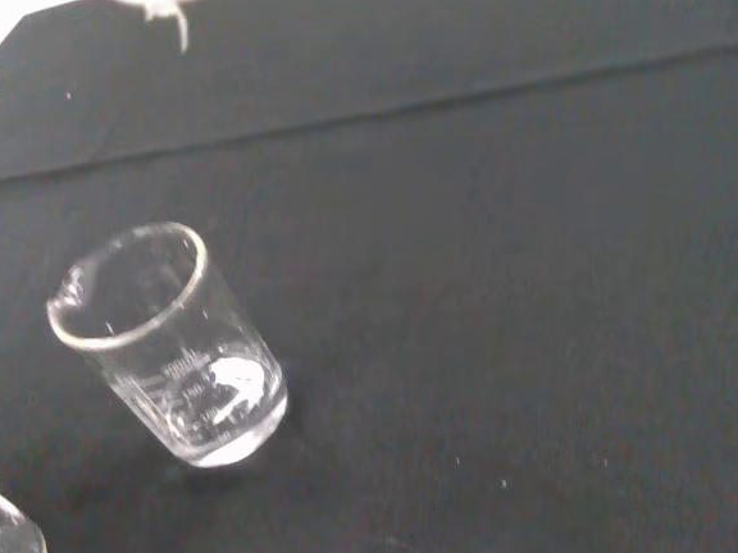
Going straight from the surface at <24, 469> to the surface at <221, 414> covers 0.126 meters.
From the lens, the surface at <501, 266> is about 0.394 meters away.
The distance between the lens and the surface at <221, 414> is 0.341 meters.
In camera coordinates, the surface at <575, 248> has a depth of 0.388 meters.
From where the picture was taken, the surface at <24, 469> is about 0.395 meters away.
